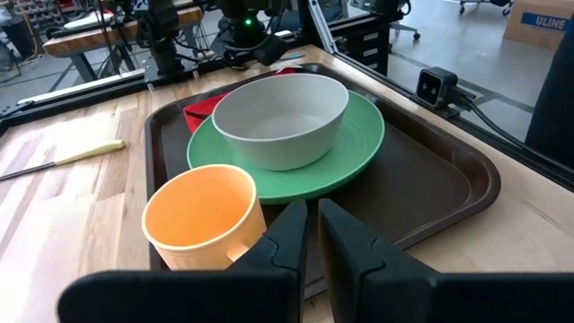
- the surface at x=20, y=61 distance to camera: 4.06 m
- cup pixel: x=205, y=215
